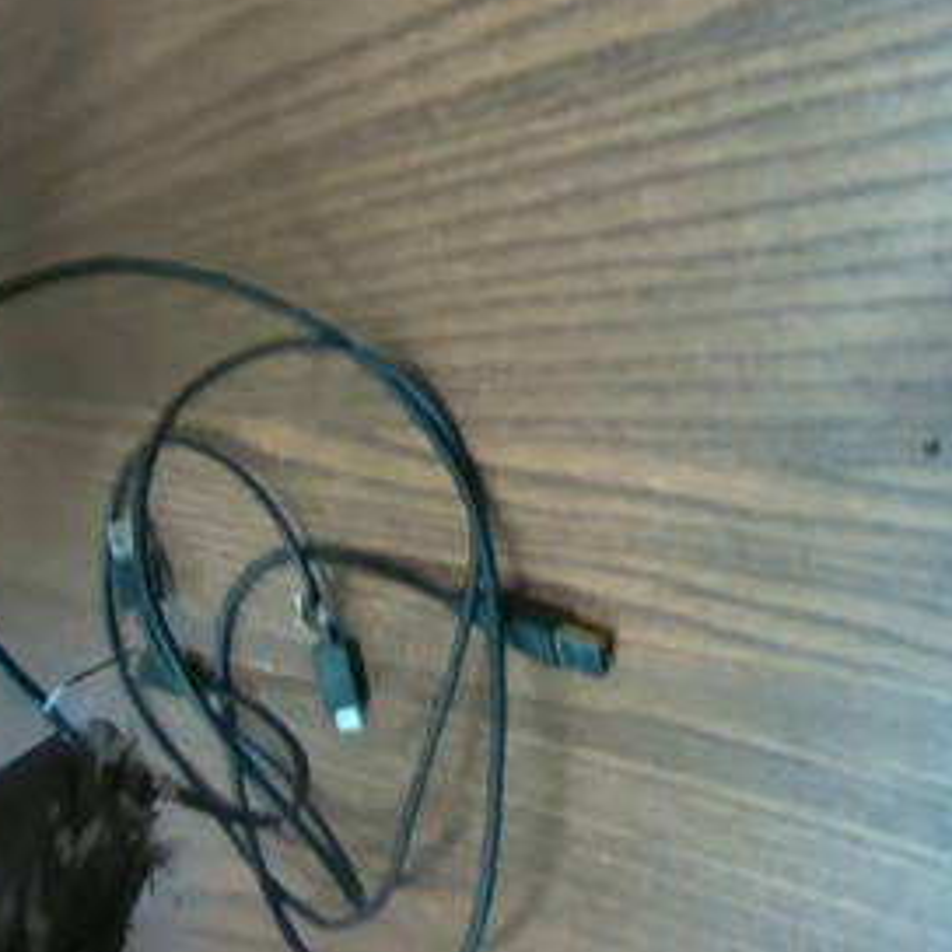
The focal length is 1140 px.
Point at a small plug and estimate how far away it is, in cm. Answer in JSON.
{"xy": [334, 659], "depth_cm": 34.2}
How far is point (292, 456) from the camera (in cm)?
34.3
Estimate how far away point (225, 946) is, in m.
0.413
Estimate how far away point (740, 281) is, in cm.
25.6
